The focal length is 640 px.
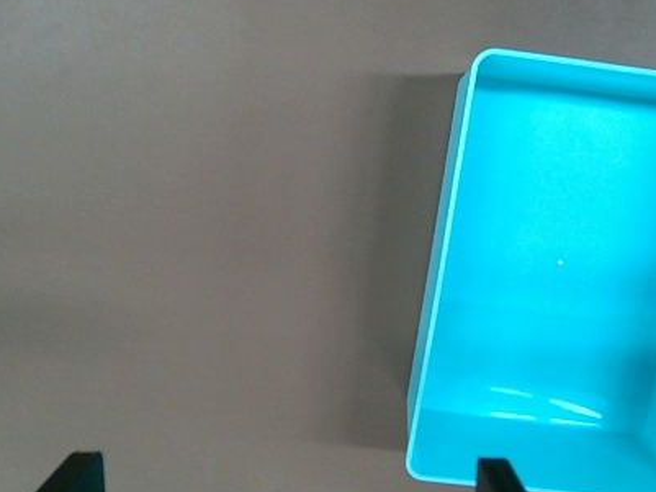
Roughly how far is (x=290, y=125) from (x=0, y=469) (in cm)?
42.6

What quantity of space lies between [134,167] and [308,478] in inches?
12.80

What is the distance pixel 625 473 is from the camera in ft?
1.65

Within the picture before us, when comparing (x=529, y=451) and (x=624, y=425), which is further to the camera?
(x=624, y=425)

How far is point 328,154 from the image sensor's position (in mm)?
531

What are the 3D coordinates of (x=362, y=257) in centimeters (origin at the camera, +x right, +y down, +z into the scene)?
(3.0, 1.0, 55.0)

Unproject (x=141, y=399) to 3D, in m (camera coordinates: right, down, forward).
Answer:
(-0.171, 0.141, 0.584)

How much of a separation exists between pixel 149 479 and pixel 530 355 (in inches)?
14.67

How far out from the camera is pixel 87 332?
1.872 ft

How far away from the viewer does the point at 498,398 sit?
1.871 feet

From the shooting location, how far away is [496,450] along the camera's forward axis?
51.8 cm

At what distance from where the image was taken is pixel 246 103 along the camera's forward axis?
524 mm

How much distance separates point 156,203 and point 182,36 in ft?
0.46

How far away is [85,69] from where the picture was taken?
0.52 m

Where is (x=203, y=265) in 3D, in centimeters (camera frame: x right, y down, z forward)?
(-10.8, 1.7, 55.4)

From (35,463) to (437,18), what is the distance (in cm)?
54.1

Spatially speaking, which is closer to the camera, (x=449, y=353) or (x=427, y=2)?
(x=427, y=2)

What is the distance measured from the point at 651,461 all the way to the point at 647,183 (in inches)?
9.16

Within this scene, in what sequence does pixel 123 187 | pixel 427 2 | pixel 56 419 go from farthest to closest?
pixel 56 419 → pixel 123 187 → pixel 427 2

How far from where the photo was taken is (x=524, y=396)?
56.9 centimetres

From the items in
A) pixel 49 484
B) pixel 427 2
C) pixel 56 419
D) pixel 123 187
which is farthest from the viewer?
pixel 56 419

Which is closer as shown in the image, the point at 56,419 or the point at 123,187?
the point at 123,187

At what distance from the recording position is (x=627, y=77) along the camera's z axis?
418 mm
